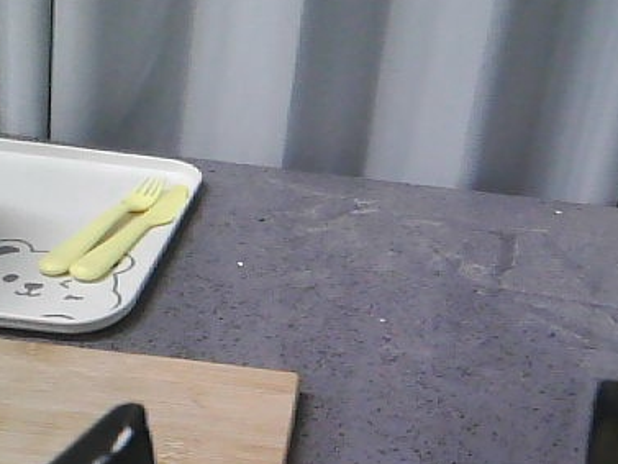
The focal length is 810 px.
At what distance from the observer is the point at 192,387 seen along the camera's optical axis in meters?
0.434

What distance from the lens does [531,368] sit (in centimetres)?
50.4

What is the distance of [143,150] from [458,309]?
394mm

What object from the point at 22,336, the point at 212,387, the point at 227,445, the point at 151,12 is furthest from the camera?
the point at 151,12

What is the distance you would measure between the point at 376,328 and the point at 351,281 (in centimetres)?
6.2

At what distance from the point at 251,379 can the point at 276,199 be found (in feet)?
0.922

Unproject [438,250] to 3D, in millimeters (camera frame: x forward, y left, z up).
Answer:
(642, -104, -14)

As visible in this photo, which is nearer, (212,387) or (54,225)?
(212,387)

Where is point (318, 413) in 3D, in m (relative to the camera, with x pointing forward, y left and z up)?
(0.447, -0.006, -0.101)

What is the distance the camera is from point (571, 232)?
2.280ft

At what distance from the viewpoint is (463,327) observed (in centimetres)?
54.1

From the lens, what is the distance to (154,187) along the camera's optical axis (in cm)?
67.9

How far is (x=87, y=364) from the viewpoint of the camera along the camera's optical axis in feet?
1.461

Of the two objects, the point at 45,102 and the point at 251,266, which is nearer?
the point at 251,266

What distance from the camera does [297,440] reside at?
427mm

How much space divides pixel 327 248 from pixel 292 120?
0.182m

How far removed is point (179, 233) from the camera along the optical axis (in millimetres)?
629

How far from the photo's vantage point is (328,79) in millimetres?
745

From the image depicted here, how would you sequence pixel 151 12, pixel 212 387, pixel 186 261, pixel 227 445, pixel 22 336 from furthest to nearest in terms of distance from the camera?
pixel 151 12 > pixel 186 261 > pixel 22 336 > pixel 212 387 > pixel 227 445

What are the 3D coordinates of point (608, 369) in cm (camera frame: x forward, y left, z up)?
(50.8, -19.2, -8.8)

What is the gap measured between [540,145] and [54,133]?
0.459 metres

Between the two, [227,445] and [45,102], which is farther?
[45,102]

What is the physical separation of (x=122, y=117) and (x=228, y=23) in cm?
14.3
